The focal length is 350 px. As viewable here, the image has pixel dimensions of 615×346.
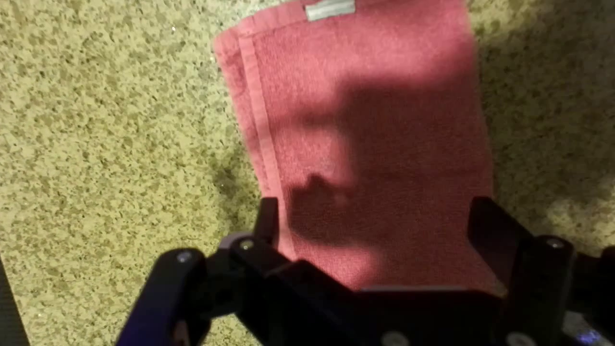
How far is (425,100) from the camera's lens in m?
0.217

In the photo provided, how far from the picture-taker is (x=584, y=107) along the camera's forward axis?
0.217 meters

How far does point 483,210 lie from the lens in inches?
5.84

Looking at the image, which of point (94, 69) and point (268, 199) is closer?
point (268, 199)

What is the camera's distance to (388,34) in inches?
8.46

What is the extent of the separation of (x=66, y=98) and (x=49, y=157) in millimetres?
46

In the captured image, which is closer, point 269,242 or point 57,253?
point 269,242

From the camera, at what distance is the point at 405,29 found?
8.41 inches

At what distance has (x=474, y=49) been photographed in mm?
207

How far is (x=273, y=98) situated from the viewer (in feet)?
0.743

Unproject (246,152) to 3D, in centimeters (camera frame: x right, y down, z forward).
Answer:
(-4.3, -1.5, 24.2)

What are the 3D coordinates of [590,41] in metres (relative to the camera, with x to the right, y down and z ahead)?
(0.166, -0.078, 0.209)

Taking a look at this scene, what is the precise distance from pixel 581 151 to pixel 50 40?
1.156 feet

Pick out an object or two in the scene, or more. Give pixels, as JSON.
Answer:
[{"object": "small pale tag", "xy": [331, 9]}]

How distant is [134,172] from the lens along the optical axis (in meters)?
0.253

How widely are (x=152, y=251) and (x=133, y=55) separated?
141 millimetres

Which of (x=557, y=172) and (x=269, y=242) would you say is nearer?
(x=269, y=242)

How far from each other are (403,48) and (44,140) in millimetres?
255
